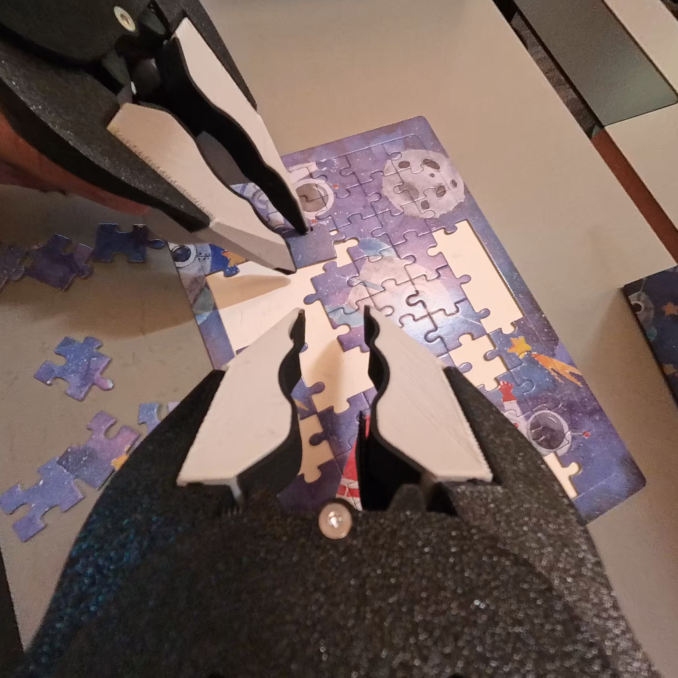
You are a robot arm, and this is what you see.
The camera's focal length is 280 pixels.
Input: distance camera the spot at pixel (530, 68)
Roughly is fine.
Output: 25 cm
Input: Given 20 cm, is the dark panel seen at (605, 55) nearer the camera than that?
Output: Nope
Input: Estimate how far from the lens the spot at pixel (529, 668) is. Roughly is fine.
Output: 4 cm
